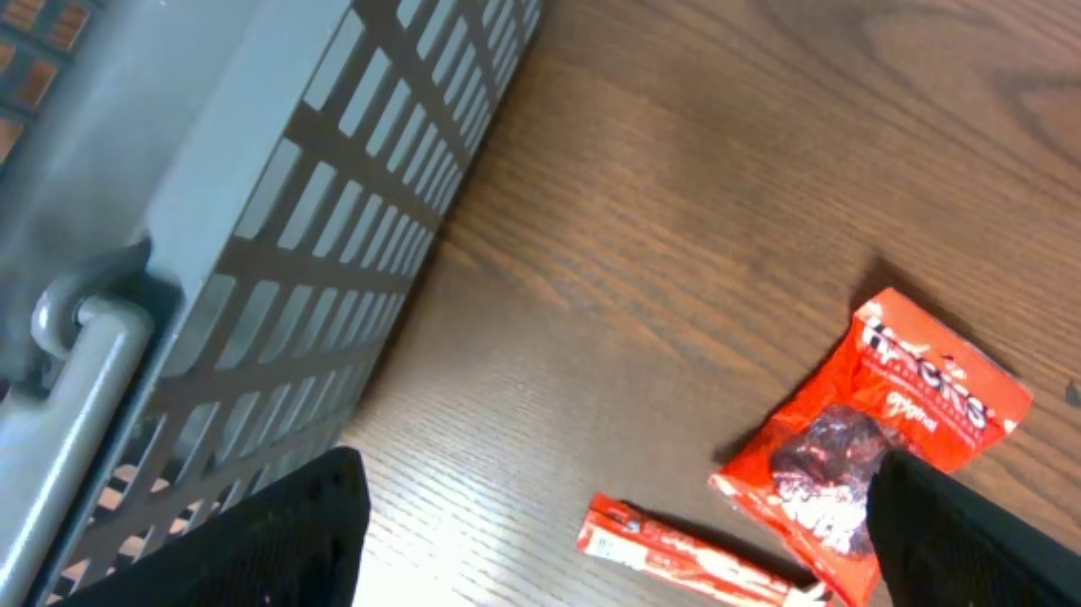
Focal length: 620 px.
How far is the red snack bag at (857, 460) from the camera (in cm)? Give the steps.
Real size ≈ 15.4 cm
Edge pixels: (786, 543), (963, 340)
Apparent size = √((963 − 786)² + (543 − 340)²) = 269 px
Depth = focal length × real size ÷ apparent size = 620 × 15.4 ÷ 269 = 35.5 cm
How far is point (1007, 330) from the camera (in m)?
0.39
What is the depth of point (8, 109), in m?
0.34
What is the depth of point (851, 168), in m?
0.39
